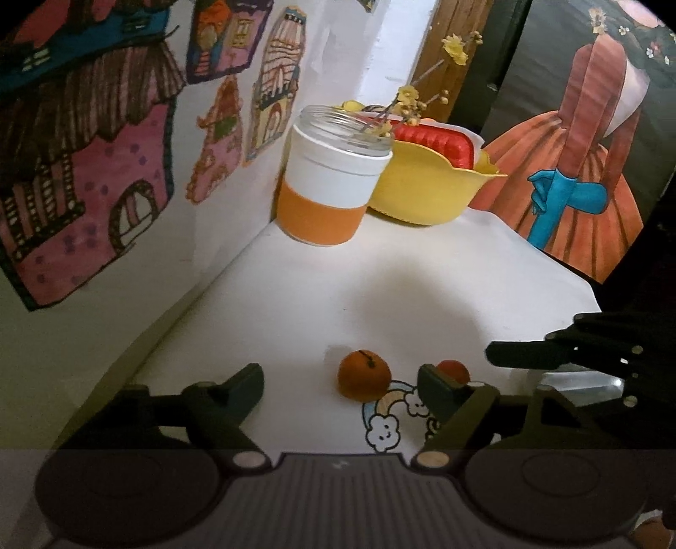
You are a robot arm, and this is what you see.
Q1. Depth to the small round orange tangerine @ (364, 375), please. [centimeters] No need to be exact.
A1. 16 centimeters

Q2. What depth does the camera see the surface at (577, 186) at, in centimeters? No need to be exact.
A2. 59 centimeters

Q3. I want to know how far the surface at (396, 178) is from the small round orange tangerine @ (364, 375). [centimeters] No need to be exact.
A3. 21 centimeters

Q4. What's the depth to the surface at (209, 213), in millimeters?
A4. 145 millimeters

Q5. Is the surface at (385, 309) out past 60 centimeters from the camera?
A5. nope

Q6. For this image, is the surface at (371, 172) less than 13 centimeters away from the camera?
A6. nope

